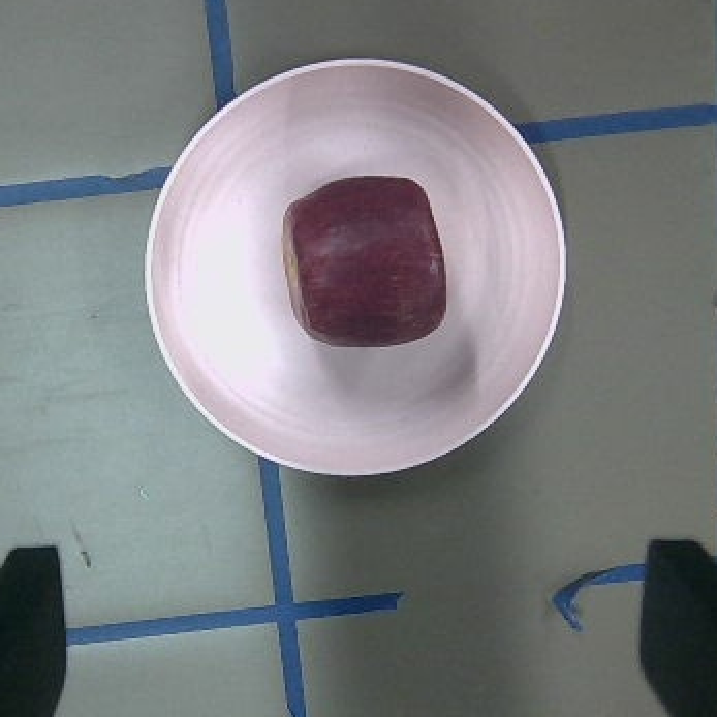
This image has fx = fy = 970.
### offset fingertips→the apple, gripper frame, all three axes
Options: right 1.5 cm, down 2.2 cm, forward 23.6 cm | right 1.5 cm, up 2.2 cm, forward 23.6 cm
right 1.5 cm, up 2.2 cm, forward 23.6 cm

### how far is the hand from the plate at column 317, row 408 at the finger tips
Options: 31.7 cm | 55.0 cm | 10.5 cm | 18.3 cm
31.7 cm

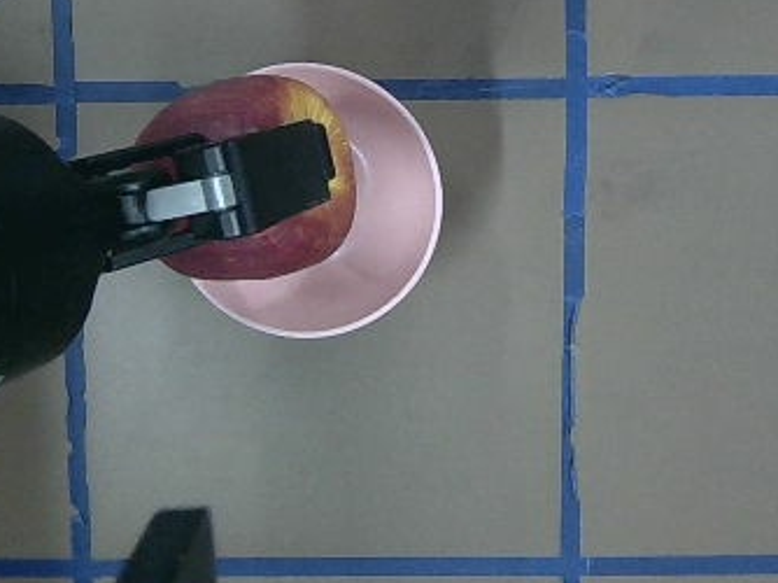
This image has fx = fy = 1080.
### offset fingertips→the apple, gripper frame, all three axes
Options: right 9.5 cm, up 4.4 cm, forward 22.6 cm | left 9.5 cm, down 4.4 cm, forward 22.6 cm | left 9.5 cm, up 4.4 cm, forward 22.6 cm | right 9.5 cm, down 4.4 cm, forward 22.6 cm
left 9.5 cm, up 4.4 cm, forward 22.6 cm

